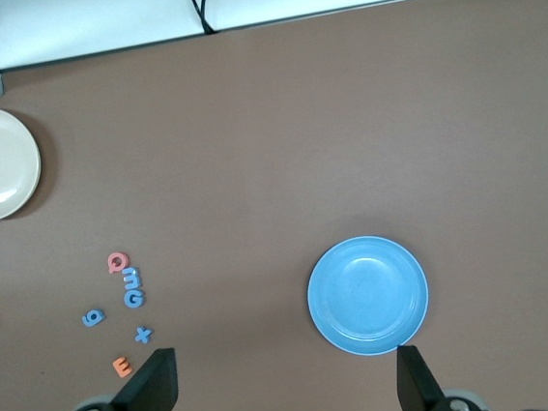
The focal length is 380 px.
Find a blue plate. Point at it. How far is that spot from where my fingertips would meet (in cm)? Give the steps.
Where the fingertips would meet: at (286, 353), depth ≈ 16.4 cm
Blue plate: at (368, 295), depth ≈ 63.5 cm
Forward = object depth - fingertip depth = 63.5 - 16.4 = 47.1 cm
Right of the fingertips ≈ 10.8 cm
Down from the fingertips ≈ 7.3 cm
Total distance = √(forward² + right² + down²) = √(47.1² + 10.8² + 7.3²) = 48.9 cm
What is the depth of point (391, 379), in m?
0.638
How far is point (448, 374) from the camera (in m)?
0.633
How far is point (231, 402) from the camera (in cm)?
65.0
